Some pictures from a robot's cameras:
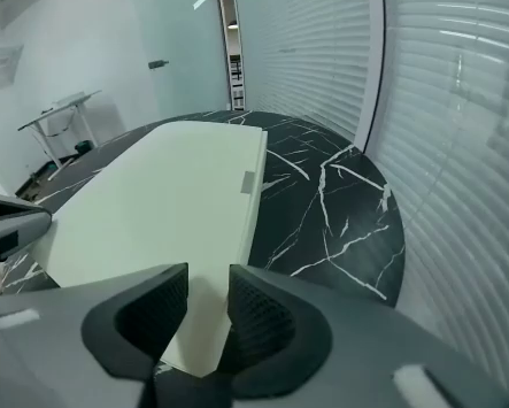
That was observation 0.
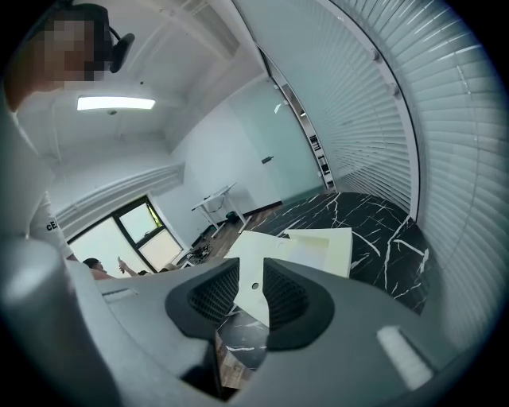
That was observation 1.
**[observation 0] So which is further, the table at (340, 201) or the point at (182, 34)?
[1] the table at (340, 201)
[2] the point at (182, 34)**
2

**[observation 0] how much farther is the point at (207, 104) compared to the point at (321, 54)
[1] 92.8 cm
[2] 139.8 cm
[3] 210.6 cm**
2

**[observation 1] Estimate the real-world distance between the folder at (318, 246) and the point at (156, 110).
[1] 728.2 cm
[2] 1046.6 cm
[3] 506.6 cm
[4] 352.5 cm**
4

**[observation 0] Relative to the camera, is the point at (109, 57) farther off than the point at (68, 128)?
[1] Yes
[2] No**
2

